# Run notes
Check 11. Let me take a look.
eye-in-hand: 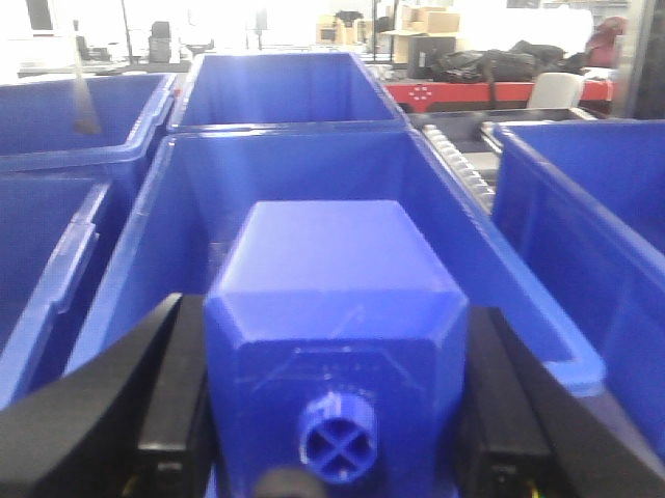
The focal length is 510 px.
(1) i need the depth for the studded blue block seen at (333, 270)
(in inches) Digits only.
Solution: 3.5
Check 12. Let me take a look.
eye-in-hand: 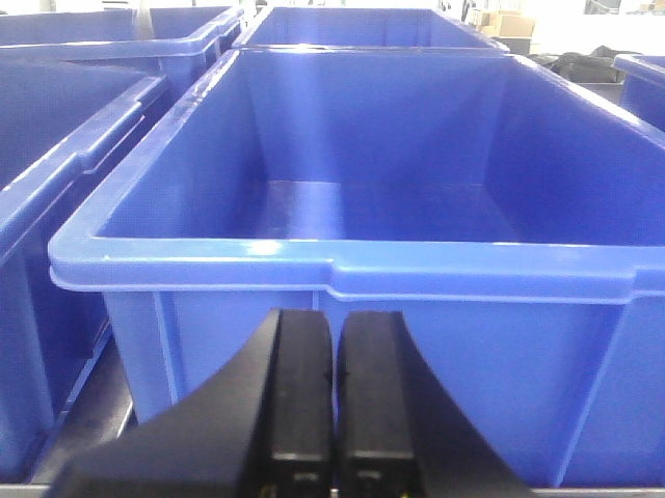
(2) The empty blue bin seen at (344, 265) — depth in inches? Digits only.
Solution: 8.3
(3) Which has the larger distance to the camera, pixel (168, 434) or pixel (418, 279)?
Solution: pixel (418, 279)
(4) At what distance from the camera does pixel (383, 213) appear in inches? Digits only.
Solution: 23.9
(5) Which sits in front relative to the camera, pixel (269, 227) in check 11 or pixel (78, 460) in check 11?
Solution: pixel (78, 460) in check 11
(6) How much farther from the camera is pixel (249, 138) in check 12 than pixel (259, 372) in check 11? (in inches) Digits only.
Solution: 21.4
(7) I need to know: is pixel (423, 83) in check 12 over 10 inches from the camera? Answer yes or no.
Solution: yes
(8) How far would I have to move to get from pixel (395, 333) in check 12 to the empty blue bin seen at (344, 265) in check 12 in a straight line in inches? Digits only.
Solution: 4.3
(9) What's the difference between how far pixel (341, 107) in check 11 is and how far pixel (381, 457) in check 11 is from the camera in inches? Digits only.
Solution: 42.3
